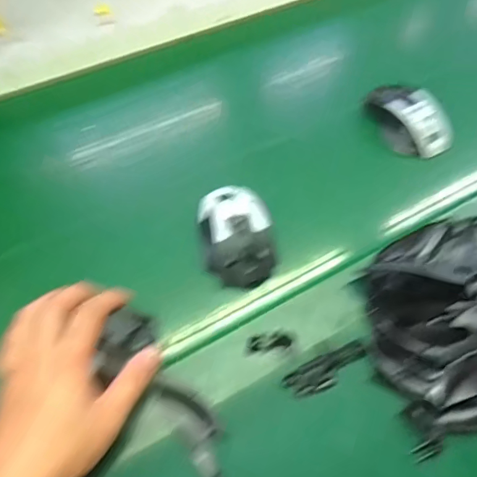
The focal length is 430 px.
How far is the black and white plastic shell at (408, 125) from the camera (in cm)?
52.0
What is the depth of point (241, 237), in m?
0.418
